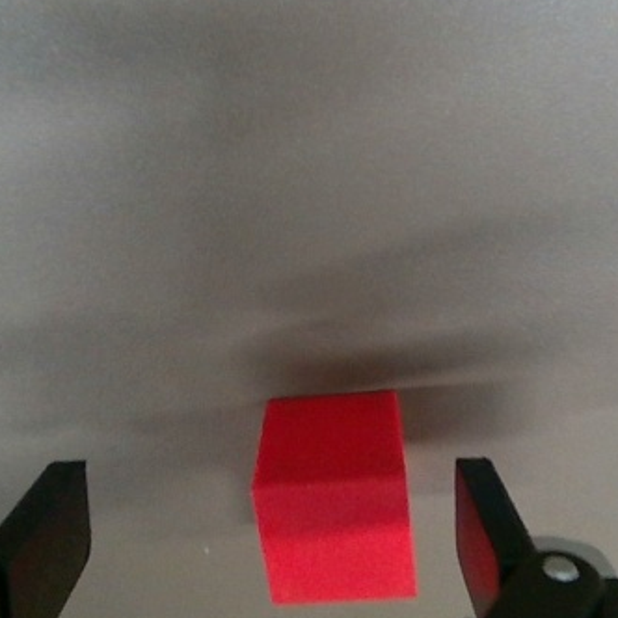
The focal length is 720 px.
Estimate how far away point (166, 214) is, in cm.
17.5
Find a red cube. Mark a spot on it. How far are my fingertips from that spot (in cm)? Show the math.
Where the fingertips would meet: pixel (271, 479), depth ~ 16.4 cm
Red cube: pixel (328, 483), depth ~ 16.2 cm
Forward = object depth - fingertip depth = 16.2 - 16.4 = -0.2 cm
Right of the fingertips ~ 1.3 cm
Down from the fingertips ~ 0.0 cm
Straight-line distance = sqrt(forward**2 + right**2 + down**2) = sqrt((-0.2)**2 + 1.3**2 + 0.0**2) = 1.3 cm
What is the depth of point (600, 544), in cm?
20.4
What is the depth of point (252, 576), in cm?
21.3
